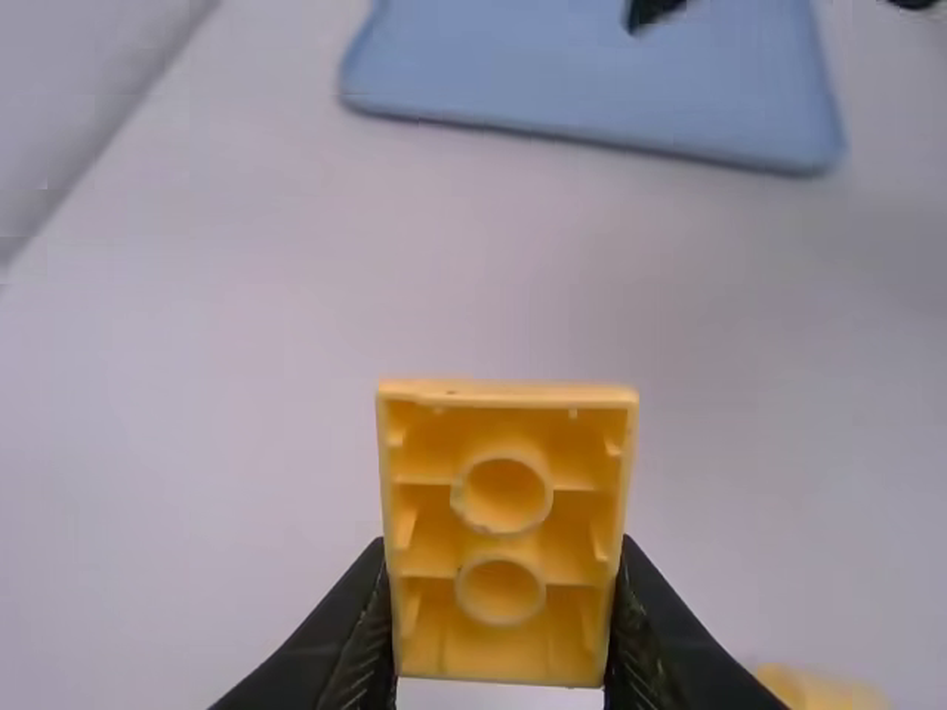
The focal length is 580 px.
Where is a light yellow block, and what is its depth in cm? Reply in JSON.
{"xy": [505, 474], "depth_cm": 7.6}
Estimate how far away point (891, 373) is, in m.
0.326
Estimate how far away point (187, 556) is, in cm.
26.0
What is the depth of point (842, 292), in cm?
35.7
